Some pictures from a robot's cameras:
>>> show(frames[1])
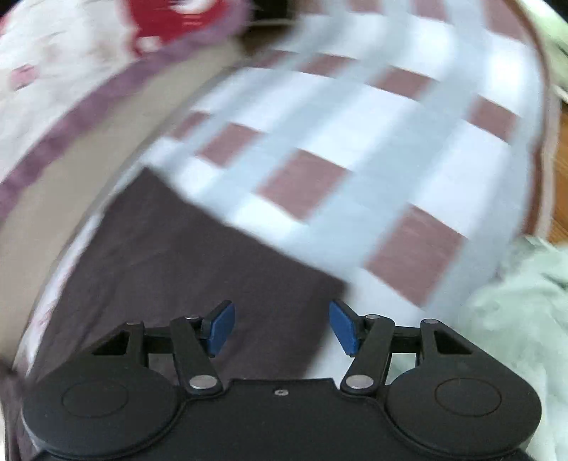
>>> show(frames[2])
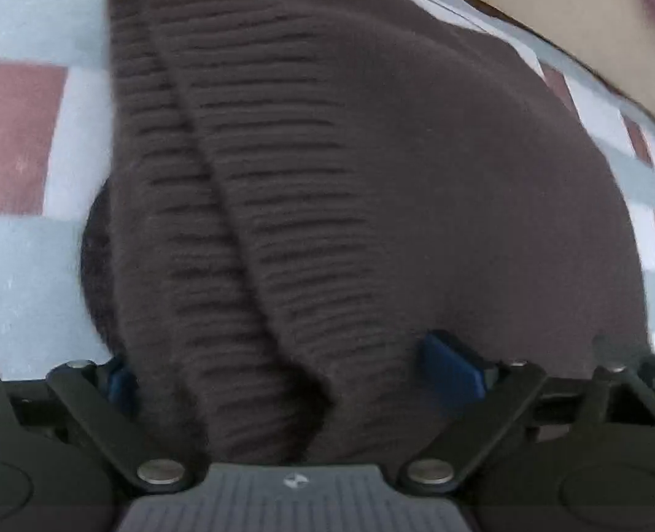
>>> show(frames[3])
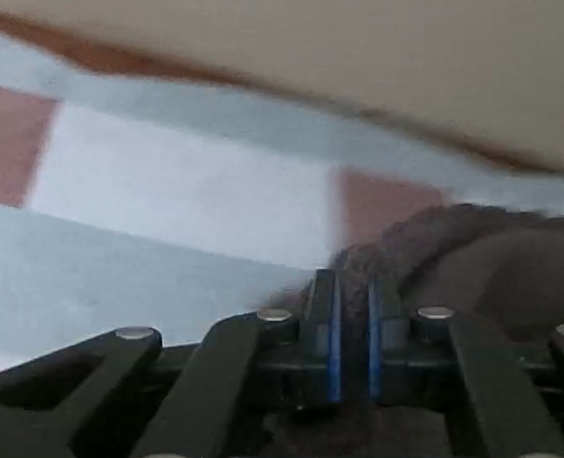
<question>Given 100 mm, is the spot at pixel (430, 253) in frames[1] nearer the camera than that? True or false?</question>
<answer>False.</answer>
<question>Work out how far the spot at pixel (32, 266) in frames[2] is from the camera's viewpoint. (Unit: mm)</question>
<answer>150 mm.</answer>
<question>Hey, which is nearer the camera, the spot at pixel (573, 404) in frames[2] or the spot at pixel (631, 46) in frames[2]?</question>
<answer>The spot at pixel (573, 404) in frames[2].</answer>
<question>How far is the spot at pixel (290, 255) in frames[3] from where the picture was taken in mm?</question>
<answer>288 mm.</answer>
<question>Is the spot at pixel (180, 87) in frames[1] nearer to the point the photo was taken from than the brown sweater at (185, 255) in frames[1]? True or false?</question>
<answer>False.</answer>
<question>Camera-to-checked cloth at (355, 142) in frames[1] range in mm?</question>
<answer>254 mm.</answer>
